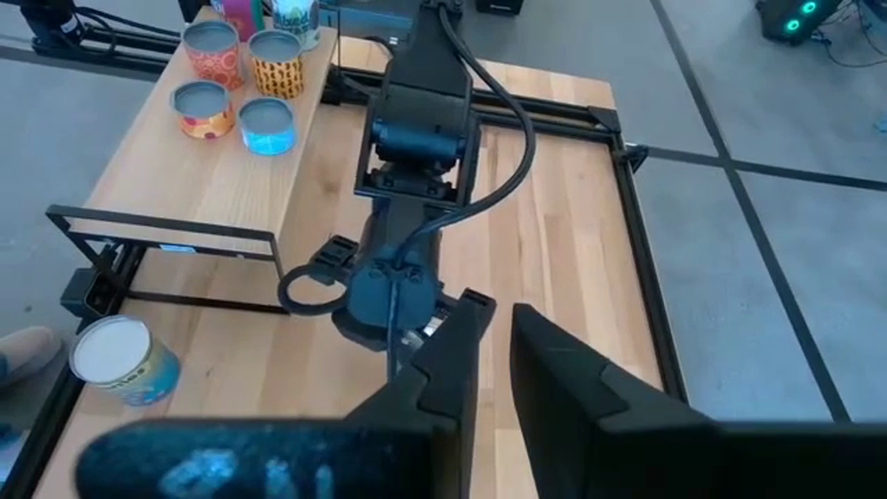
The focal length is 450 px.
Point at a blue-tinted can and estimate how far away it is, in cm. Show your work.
Location: (266, 115)
Endpoints: (264, 97), (270, 155)
Span in the image = sqrt((270 - 264)^2 + (155 - 97)^2) = 58 px
Real span ≈ 7.0 cm
Distance = focal length * real span / span in the image = 450 * 7.0 / 58 = 54.3 cm
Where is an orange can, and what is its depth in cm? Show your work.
Location: (201, 99)
Endpoints: (194, 82), (213, 137)
Span in the image = sqrt((213 - 194)^2 + (137 - 82)^2) = 58 px
Real span ≈ 6.7 cm
Distance = focal length * real span / span in the image = 450 * 6.7 / 58 = 52.0 cm
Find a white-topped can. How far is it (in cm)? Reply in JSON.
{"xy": [125, 362], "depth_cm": 43.2}
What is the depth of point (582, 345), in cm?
7.8
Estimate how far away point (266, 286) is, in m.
0.600
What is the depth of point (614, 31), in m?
2.747
